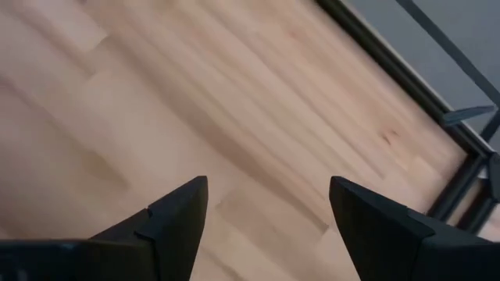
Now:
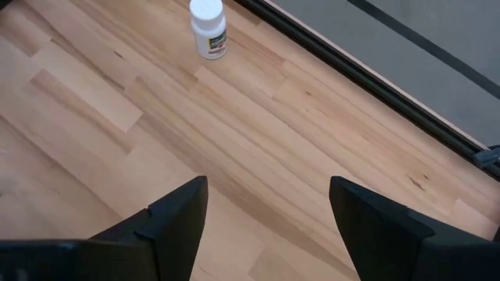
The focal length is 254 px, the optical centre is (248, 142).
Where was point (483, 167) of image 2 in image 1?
[446, 127]
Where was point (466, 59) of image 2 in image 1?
[448, 33]
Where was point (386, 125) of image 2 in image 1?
[366, 77]
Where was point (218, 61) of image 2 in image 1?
out of view
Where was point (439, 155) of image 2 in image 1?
[410, 113]
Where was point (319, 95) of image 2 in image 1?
[304, 38]
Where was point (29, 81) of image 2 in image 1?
out of view
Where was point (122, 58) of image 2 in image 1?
out of view
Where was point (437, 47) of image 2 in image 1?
[424, 15]
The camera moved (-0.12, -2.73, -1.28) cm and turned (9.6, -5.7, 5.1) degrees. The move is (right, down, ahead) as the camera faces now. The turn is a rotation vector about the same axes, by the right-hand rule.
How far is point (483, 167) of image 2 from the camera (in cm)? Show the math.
Match in image 1: (446, 127)
Lens distortion: small
With the camera's turn undone = (446, 127) rotated by (-9.6, 5.7, -5.1) degrees = (489, 150)
Parallax in y = 150 - 167 = -17 px
Pixels from centre = 150 - 142 = 8 px
Depth = (focal length * move down - pixels from centre * move ahead) / parallax = (254 * (-2.73) - 8 * (-1.28)) / (-17) = (-693.42 - (-10.24)) / (-17) = -683.18 / (-17) = 40.2 cm
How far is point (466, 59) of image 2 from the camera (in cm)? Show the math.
Match in image 1: (448, 33)
Lens distortion: small
With the camera's turn undone = (448, 33) rotated by (-9.6, 5.7, -5.1) degrees = (468, 55)
Parallax in y = 55 - 59 = -4 px, too small to triangulate
Depth ≈ 152.3 cm
